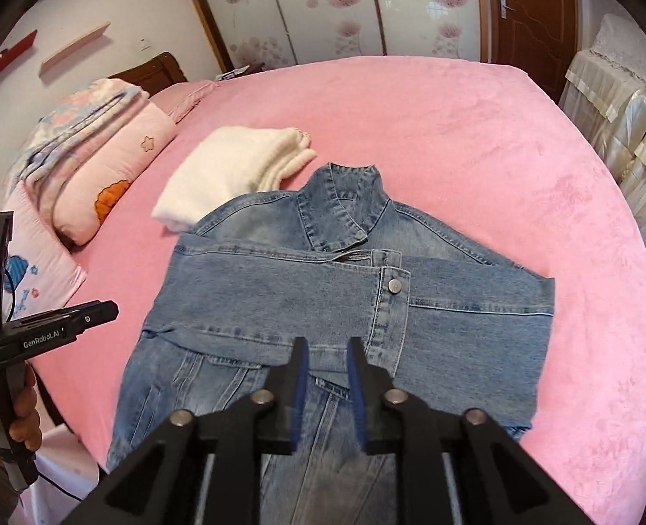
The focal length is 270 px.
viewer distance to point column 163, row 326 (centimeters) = 38
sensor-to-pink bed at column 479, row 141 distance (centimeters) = 49
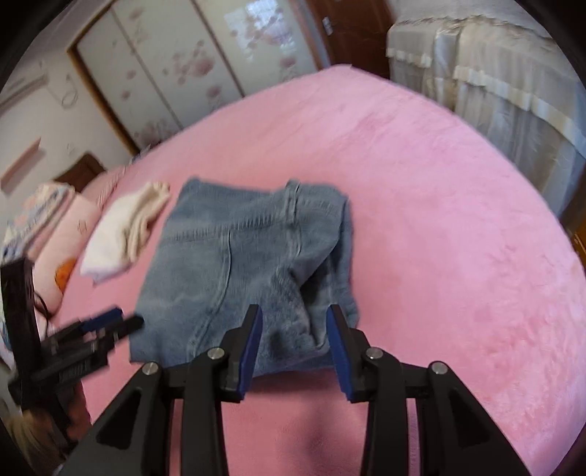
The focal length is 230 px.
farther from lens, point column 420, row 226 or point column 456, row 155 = point column 456, row 155
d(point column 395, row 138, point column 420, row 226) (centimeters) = 23
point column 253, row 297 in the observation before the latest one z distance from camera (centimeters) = 35
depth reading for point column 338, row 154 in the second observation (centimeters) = 39
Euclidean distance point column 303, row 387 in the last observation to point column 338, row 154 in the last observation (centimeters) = 38
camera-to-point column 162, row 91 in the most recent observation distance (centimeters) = 147
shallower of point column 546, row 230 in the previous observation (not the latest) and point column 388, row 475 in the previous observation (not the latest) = point column 388, row 475 in the previous observation (not the latest)
